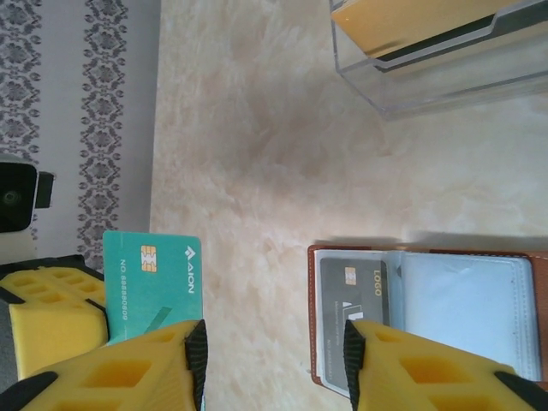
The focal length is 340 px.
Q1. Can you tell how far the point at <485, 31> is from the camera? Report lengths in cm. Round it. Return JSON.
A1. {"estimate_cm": 15}

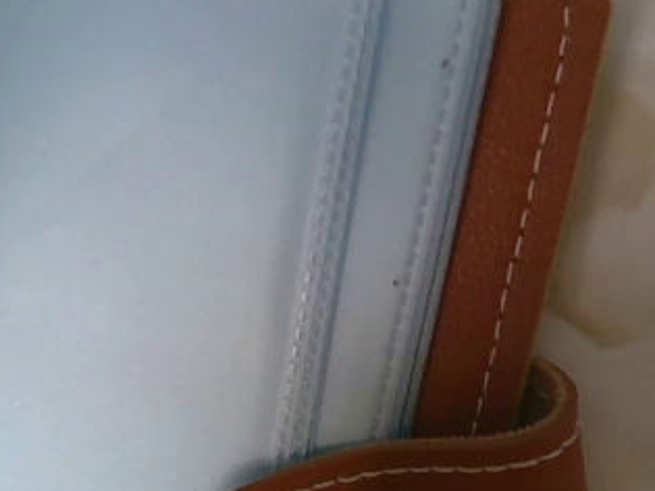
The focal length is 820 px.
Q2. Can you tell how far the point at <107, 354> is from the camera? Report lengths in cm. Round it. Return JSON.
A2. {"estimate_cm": 9}

